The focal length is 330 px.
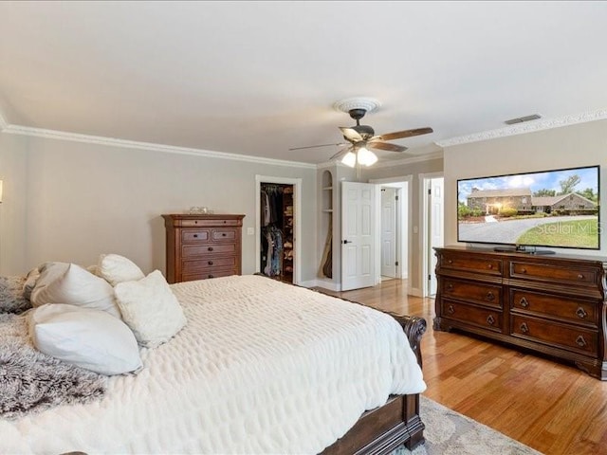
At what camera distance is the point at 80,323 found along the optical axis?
1.21 meters

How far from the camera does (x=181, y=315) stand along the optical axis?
1.77 metres

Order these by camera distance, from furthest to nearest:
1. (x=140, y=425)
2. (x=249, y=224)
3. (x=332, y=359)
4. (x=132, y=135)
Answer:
(x=249, y=224), (x=132, y=135), (x=332, y=359), (x=140, y=425)

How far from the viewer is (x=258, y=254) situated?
18.2 ft

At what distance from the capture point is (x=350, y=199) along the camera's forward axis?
19.1 feet

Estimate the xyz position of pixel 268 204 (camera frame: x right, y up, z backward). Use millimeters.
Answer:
(-654, 439, -6176)

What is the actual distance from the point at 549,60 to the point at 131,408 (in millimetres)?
2952

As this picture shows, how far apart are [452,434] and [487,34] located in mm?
2389

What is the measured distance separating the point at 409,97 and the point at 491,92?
645 millimetres

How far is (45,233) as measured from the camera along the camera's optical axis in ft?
12.6

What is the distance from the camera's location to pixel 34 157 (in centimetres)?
377

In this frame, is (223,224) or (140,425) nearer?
(140,425)

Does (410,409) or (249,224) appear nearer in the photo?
(410,409)

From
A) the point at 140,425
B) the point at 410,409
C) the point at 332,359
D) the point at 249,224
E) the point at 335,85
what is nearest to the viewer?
the point at 140,425

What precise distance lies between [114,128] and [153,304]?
113 inches

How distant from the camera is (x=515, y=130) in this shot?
3.64m

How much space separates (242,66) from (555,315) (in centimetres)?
345

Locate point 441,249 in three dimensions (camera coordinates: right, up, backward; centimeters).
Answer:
(165, -27, -390)

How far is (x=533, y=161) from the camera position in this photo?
3553 mm

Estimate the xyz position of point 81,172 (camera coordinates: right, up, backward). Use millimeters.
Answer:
(-2739, 672, -4027)

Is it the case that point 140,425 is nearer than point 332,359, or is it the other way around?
point 140,425

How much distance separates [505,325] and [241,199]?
3.96 meters

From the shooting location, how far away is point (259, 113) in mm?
3156
